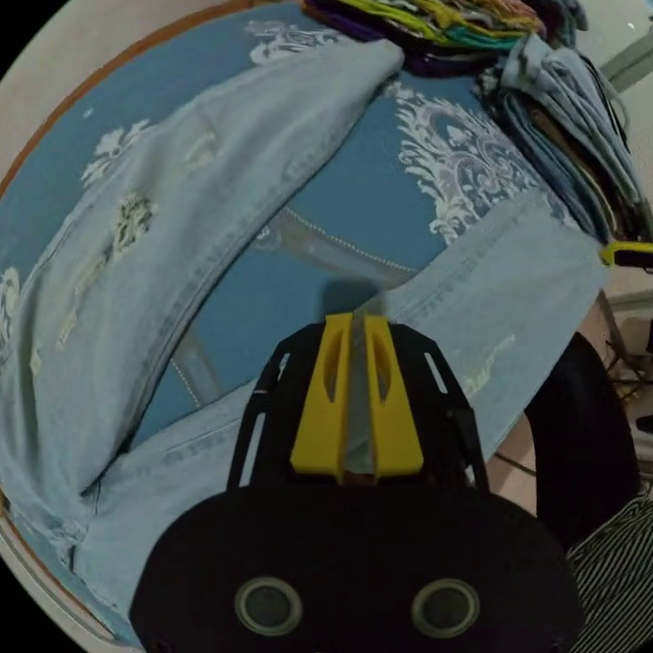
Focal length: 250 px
A string stretched from the point at <474, 223> to the point at <494, 213> would measure 2.0 inches.
Between the point at <358, 168> and the point at <151, 347>, the distance is 12.7 inches.
The estimated depth of the point at <151, 347> from the camera is 9.0 inches.
The point at <211, 376> has a depth from the camera of 9.0 inches.
The point at <419, 296> appears at a camera distance of 10.3 inches.
A string stretched from the point at <288, 201> to the point at <211, 376> would measure 8.1 inches.
The distance from the camera to the point at <474, 223> is 11.5 inches.
